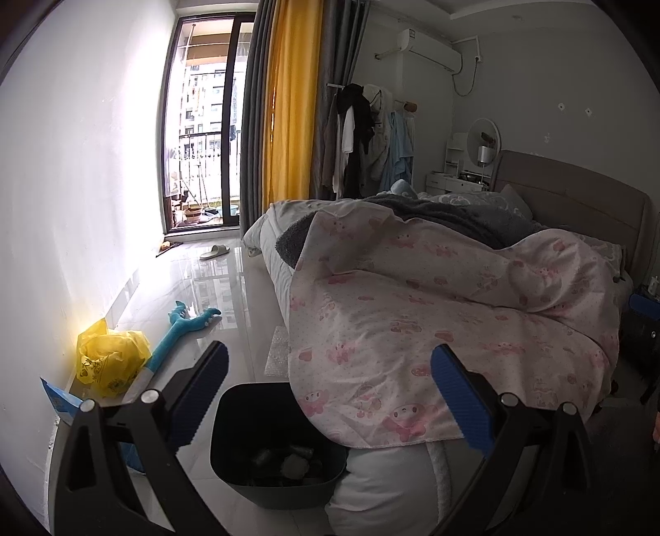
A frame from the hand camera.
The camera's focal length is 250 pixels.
[request] From this vantage point, how far off is the spot at pixel (166, 172)? (Unit: meters) Return JSON.
[reply] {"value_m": 1.82}
[request] Does the black trash bin @ (276, 445) appear deeper in the image than the spot at pixel (148, 120)? Return JSON.
[reply] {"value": false}
[request] Could you estimate how far the floor @ (231, 285) is from the camera? (Unit: meters) Return JSON.
[reply] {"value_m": 1.39}
